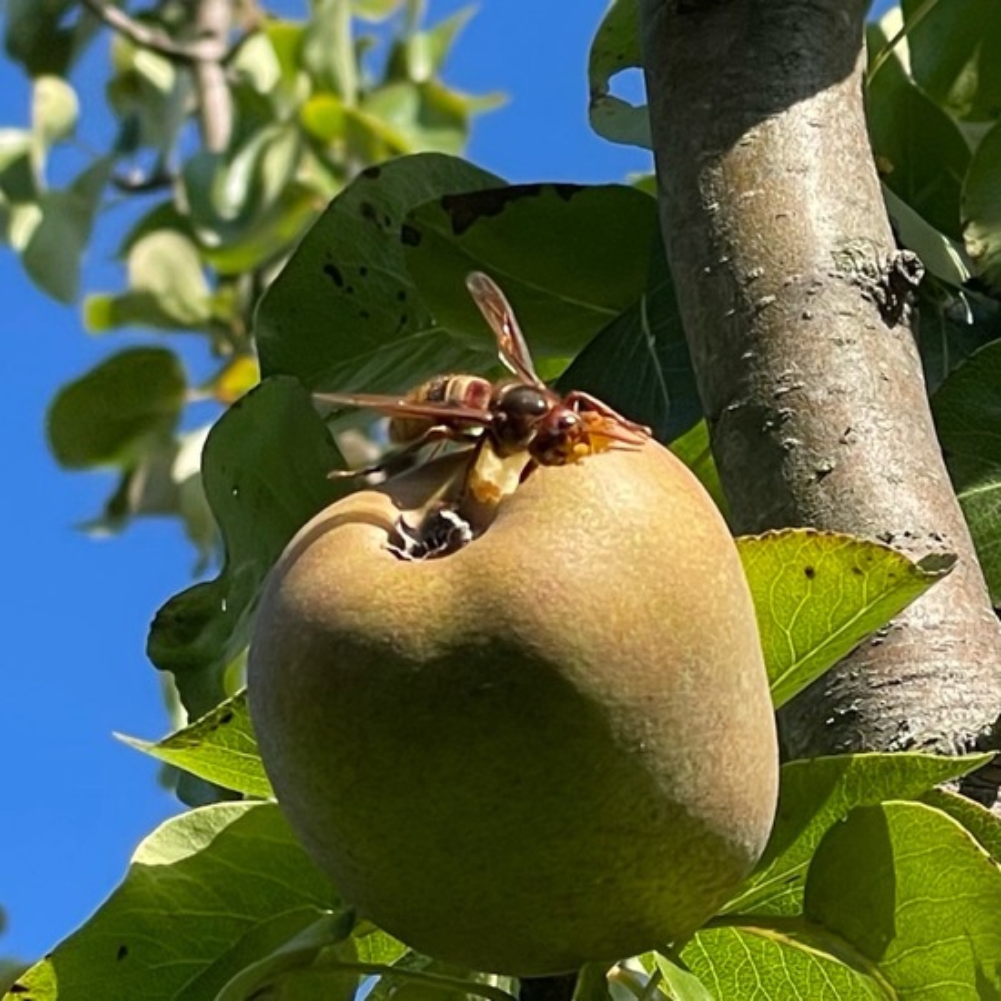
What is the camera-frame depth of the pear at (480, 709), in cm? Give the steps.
Edges: (540, 468), (540, 978)
Actual span across the view ≈ 5.9 cm
Span in the image = 978 - 468 = 510 px
Focal length ≈ 4080 px
Depth = focal length * actual span / span in the image = 4080 * 5.9 / 510 = 47.2 cm
